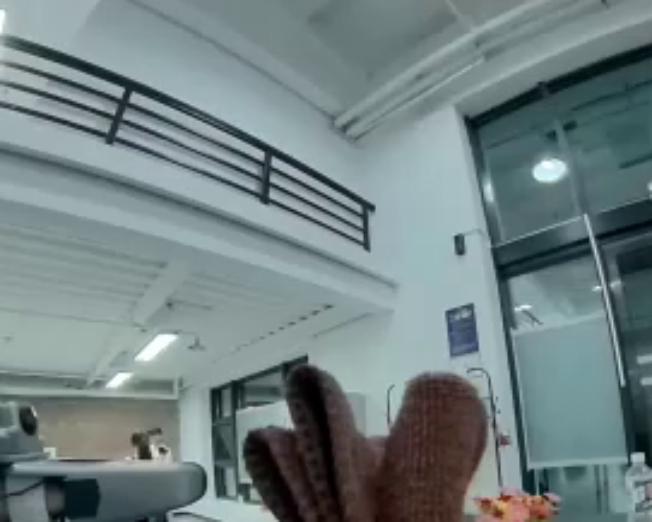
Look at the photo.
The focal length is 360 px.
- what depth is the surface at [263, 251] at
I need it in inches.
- Roughly 113 inches.
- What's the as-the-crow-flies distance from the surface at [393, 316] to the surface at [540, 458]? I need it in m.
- About 1.97 meters.
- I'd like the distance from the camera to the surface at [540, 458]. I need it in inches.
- Looks like 93 inches.
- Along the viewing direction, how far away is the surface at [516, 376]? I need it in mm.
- Close to 2790 millimeters.
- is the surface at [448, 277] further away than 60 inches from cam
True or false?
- True
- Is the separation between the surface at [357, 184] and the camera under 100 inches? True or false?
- False
